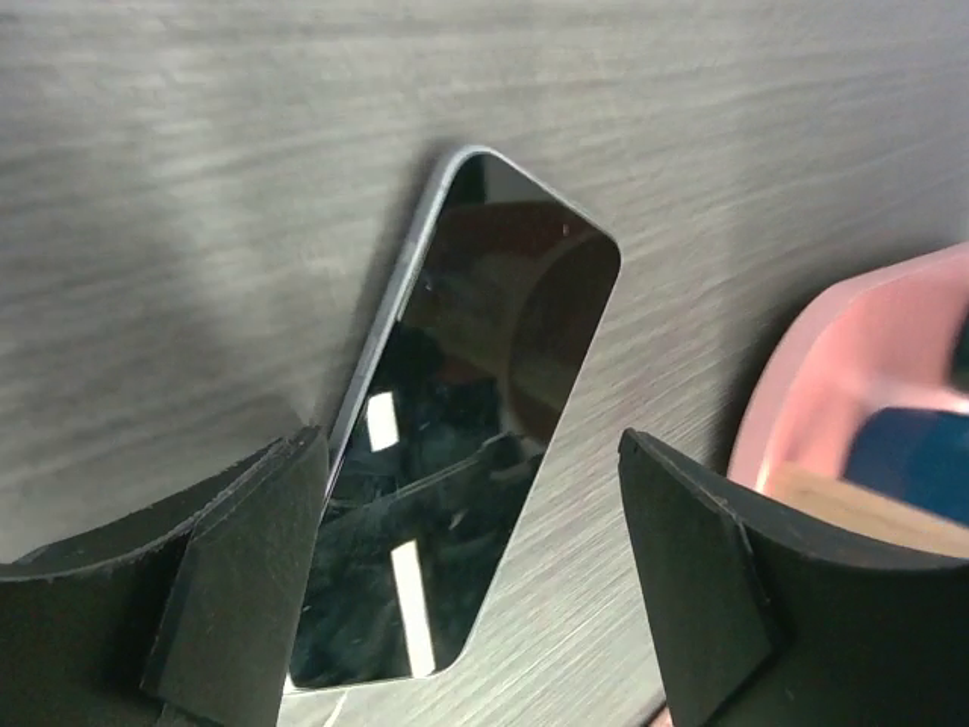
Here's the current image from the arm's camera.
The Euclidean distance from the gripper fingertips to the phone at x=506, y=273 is 2.0in.
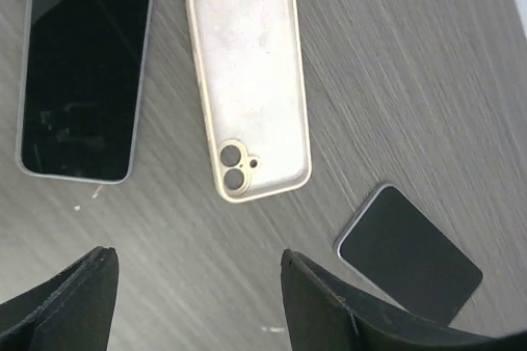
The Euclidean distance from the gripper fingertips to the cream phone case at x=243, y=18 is 8.2in.
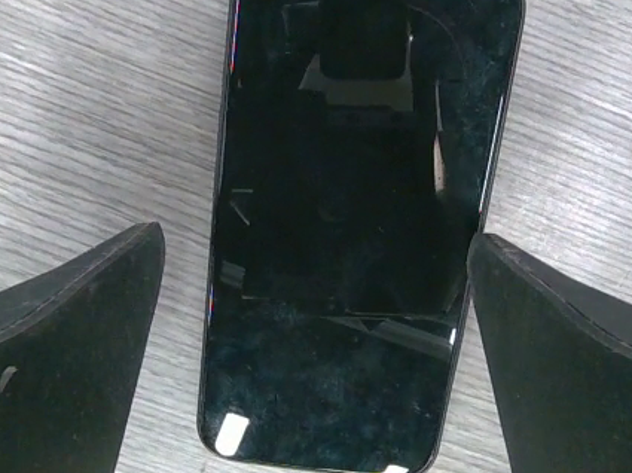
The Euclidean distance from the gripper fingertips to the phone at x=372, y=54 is 2.0in.
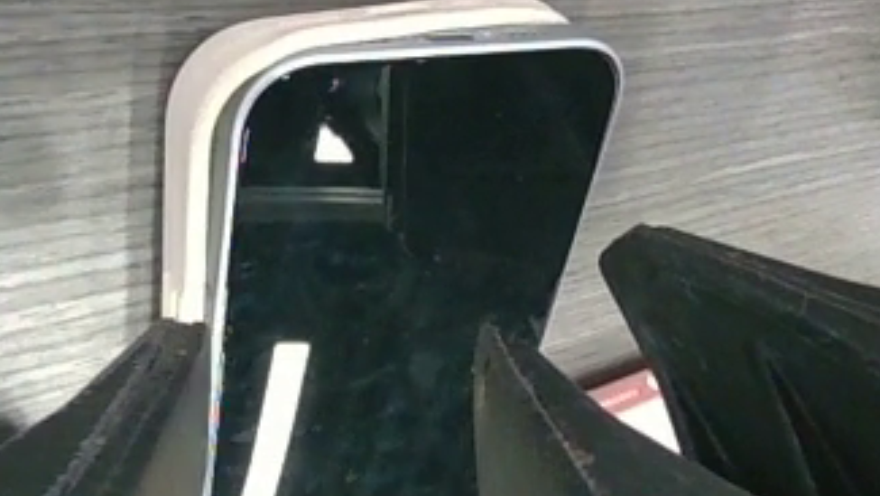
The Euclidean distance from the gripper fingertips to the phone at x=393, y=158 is 1.4in.
